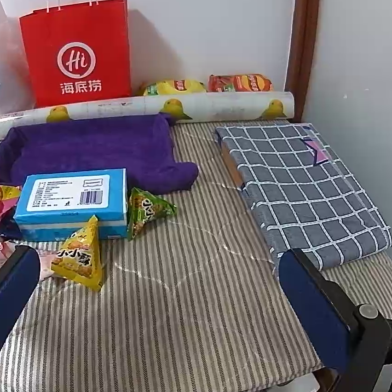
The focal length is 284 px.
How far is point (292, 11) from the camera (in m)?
0.646
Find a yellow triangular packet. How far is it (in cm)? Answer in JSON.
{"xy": [80, 260], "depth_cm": 31.1}
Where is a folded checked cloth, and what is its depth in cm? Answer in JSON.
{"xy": [301, 181], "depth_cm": 44.0}
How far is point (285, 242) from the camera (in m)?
0.336
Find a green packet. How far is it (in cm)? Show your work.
Location: (148, 211)
Edge pixels: (132, 189), (150, 221)
Size in pixels = sqrt((150 - 132)^2 + (221 - 189)^2) = 37 px
Physical size ≈ 5.1 cm
Distance from the camera = focal length * physical size / size in pixels = 284 * 5.1 / 37 = 39.1 cm
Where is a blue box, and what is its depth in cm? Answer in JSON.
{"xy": [74, 201], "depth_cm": 36.3}
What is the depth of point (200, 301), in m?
0.309
